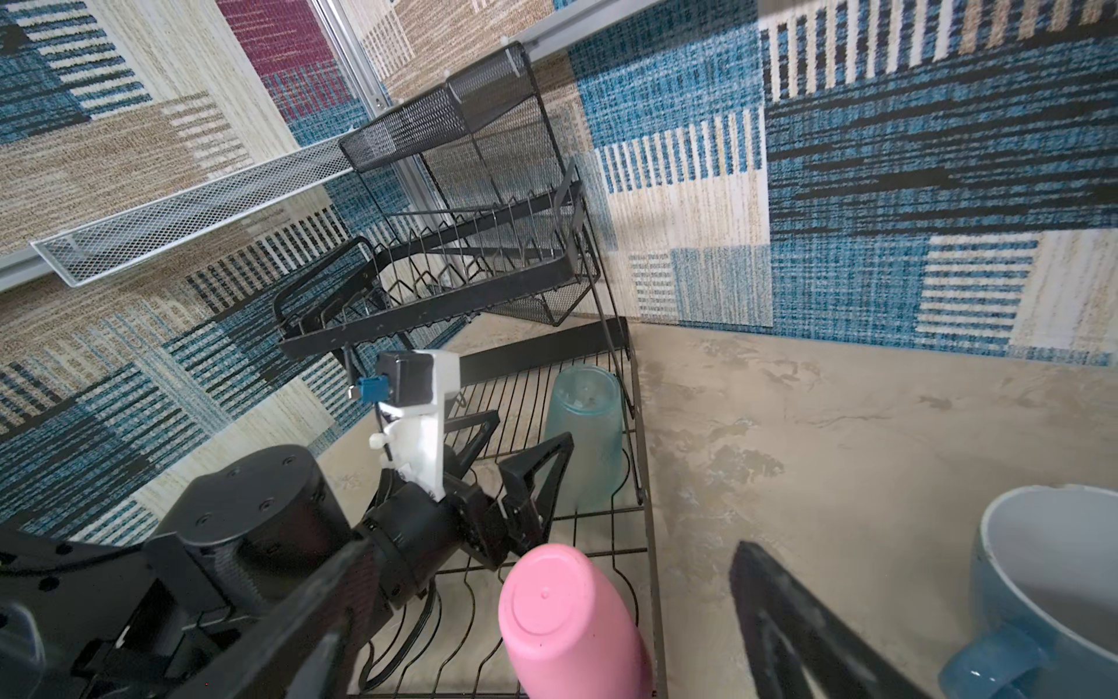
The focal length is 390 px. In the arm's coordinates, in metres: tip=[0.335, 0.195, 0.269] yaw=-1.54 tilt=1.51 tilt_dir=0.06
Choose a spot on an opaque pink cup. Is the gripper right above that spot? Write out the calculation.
Opaque pink cup: at (568, 624)
Spot straight below the gripper: below the image
Error right in the image ≈ -0.037 m
Error up in the image ≈ 0.054 m
Image right, in the arm's axes = (cos(yaw), sin(yaw)) = (cos(-1.54), sin(-1.54)) = (0.031, -1.000)
Image up, in the arm's axes = (-sin(yaw), cos(yaw)) = (1.000, 0.031)
Move = error right × image right + error up × image up = -0.037 × (0.031, -1.000) + 0.054 × (1.000, 0.031) = (0.053, 0.039) m
Target = tip + move = (0.335, 0.195) + (0.053, 0.039) = (0.388, 0.234) m
Length of the move = √(0.053² + 0.039²) = 0.066 m
Lined up (within 0.02 m)? 0.066 ≥ 0.02, so no
